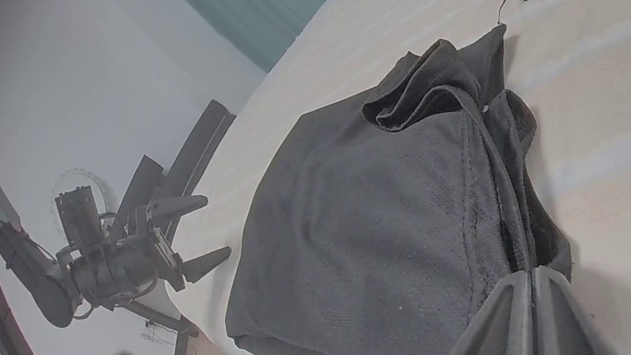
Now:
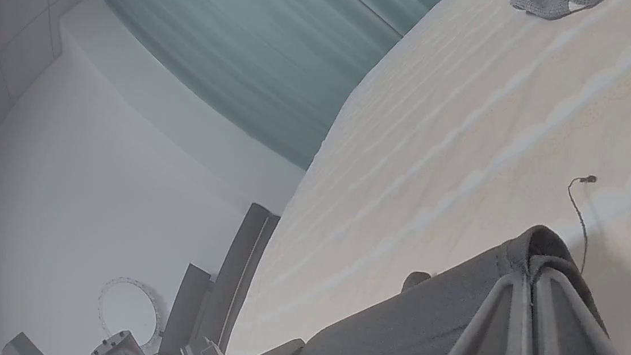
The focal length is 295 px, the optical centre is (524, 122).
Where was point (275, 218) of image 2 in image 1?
[231, 117]
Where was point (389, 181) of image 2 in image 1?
[380, 33]
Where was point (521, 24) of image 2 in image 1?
out of view
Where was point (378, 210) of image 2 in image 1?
[368, 51]
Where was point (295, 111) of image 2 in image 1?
[269, 12]
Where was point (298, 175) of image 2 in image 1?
[259, 77]
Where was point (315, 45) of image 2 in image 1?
out of view
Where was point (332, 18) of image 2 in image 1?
out of view
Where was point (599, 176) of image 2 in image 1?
[531, 0]
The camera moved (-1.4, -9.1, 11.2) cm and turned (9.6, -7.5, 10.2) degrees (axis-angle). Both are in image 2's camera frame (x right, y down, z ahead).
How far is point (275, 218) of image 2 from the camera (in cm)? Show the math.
In image 1: (231, 117)
Lens distortion: too large to triangulate
Depth by eye ≈ 178.4 cm
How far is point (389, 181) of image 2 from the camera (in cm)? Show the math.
In image 1: (380, 33)
Lens distortion: too large to triangulate
Depth by eye ≈ 31.3 cm
